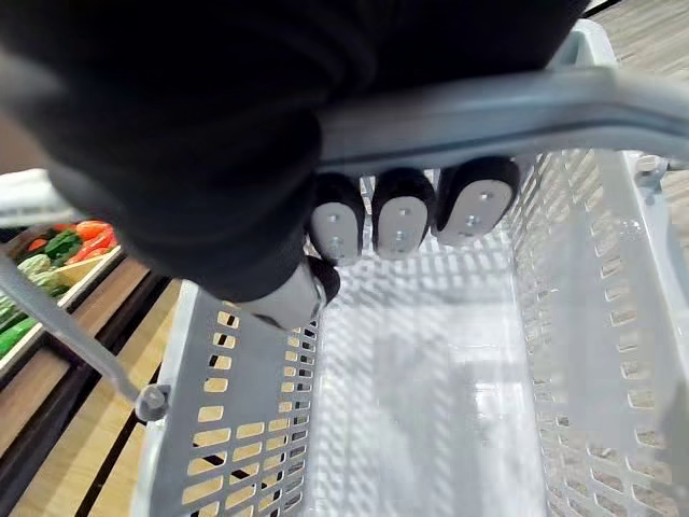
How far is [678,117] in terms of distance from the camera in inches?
2.44

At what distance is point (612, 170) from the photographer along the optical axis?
0.146 m

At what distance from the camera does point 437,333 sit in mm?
330

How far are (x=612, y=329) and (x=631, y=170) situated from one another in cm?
7.0

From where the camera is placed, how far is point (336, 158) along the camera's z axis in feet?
0.244

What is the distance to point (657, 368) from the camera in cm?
11.8

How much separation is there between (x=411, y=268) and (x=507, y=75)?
1.038 ft

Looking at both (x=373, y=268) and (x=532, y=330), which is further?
(x=373, y=268)

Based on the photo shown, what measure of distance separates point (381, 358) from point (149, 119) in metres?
0.325

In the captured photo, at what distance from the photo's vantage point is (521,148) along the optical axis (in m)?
0.070

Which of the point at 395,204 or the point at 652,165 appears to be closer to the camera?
the point at 395,204

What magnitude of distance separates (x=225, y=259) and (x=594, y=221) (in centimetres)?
18.1

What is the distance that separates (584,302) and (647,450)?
0.243ft

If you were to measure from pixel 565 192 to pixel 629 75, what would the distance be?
0.175 metres

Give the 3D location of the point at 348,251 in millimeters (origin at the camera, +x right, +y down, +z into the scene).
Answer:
(4, -6, 97)

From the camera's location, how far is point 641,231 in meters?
0.128

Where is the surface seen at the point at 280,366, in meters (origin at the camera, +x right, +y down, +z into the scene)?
(-0.048, 0.083, 0.283)

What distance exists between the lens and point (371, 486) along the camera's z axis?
0.305 metres

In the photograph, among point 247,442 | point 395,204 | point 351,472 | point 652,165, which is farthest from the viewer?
point 351,472

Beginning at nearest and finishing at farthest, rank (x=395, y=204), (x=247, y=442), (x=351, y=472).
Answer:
(x=395, y=204) → (x=247, y=442) → (x=351, y=472)

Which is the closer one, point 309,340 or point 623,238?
point 623,238

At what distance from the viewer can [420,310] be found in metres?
0.349

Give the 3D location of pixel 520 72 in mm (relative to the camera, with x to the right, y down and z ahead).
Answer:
(36, -39, 63)
